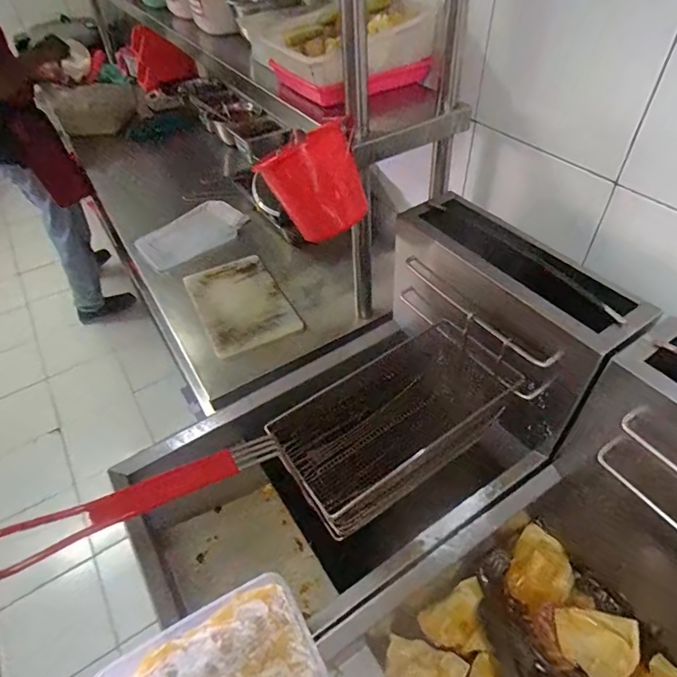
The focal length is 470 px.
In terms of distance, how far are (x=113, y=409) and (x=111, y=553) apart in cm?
61.0

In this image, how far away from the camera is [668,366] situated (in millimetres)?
588

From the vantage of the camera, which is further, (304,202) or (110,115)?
(110,115)

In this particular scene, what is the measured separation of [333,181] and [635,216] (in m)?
0.47

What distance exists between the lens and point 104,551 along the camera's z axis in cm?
152.0

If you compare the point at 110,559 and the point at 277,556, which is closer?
the point at 277,556

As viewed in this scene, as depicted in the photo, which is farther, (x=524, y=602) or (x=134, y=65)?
(x=134, y=65)

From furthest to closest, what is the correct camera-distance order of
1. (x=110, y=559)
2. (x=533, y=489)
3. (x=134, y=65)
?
(x=134, y=65) > (x=110, y=559) > (x=533, y=489)

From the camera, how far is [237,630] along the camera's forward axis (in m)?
0.56

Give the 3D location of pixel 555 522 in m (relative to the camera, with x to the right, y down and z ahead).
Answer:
(0.386, 0.327, 0.828)

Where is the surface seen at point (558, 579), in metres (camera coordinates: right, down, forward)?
(0.360, 0.395, 0.764)

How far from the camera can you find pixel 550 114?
2.526 feet

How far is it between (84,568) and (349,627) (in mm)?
1265

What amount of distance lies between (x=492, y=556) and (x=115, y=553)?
1.27 m

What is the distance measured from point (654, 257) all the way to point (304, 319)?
25.48 inches

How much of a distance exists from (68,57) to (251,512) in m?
1.70

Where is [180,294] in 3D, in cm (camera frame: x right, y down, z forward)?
(-36.6, -10.2, 107.9)

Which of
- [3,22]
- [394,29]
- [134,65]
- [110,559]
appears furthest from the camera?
[3,22]

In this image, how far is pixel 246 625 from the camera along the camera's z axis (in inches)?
22.17

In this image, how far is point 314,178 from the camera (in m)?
0.74

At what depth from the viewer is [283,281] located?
1.12 metres

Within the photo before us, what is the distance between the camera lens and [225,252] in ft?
3.95

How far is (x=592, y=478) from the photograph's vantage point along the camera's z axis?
2.647ft
